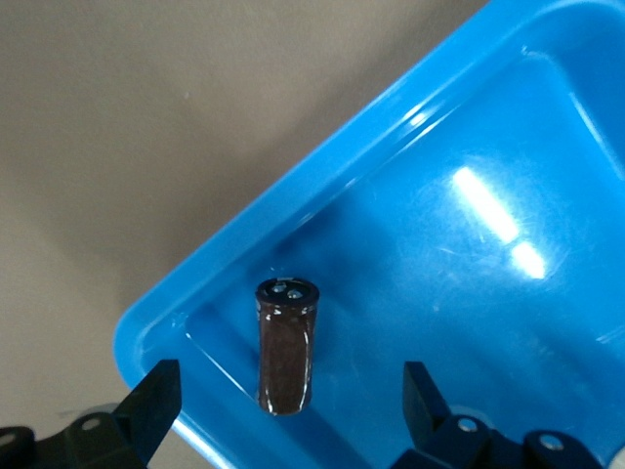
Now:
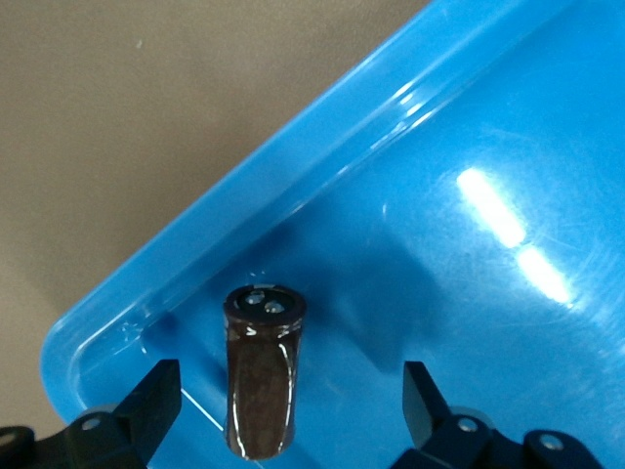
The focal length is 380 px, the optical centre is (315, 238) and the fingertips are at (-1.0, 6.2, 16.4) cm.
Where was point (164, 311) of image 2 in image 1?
[206, 301]
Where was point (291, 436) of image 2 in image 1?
[308, 396]
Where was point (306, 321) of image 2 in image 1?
[319, 304]
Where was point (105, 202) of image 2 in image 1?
[157, 217]
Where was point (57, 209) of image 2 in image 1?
[116, 223]
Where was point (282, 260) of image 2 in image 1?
[299, 257]
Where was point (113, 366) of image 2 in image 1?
[165, 347]
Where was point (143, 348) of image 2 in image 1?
[187, 333]
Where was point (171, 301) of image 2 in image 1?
[212, 293]
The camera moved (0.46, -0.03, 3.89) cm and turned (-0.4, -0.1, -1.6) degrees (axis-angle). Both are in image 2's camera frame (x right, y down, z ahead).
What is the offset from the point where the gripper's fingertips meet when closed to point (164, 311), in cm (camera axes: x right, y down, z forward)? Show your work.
Match in image 1: (206, 301)
Lens distortion: small
Without the rotation = (206, 301) rotated by (0.4, 0.1, 1.6) degrees = (205, 295)
Parallax in x = 205 - 164 = 41 px
Pixels from centre = 205 - 315 = -110 px
Depth = (focal length × move right - pixels from centre × move ahead) / parallax = (380 × 0.46 - (-110) × 3.89) / 41 = (174.8 - (-427.9)) / 41 = 602.7 / 41 = 14.7 cm
Right of the camera = (x - centre x) × depth / focal length = (164 - 315) × 14.7 / 380 = -5.8 cm
Down from the camera = (y - centre y) × depth / focal length = (311 - 238) × 14.7 / 380 = 2.8 cm
From the fingertips = (right, down, depth) - fingertips = (-5.8, 2.8, 14.7) - (-1.0, 6.2, 16.4) = (-4.8, -3.4, -1.7) cm
Between the fingers? no
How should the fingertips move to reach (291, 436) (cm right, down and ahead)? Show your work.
Match in image 1: (308, 396)
Lens distortion: small
Without the rotation = (308, 396) rotated by (0.4, 0.1, 1.6) degrees = (304, 393)
Parallax in y = 393 - 436 = -43 px
Pixels from centre = 393 - 238 = 155 px
Depth = (focal length × move down - pixels from centre × move ahead) / parallax = (380 × (-0.03) - 155 × 3.89) / (-43) = (-11.4 - 602.95) / (-43) = -614.35 / (-43) = 14.3 cm
Right of the camera = (x - centre x) × depth / focal length = (291 - 315) × 14.3 / 380 = -0.9 cm
Down from the camera = (y - centre y) × depth / focal length = (436 - 238) × 14.3 / 380 = 7.5 cm
From the fingertips = (right, down, depth) - fingertips = (-0.9, 7.5, 14.3) - (-1.0, 6.2, 16.4) = (0.1, 1.3, -2.1) cm
Between the fingers? maybe
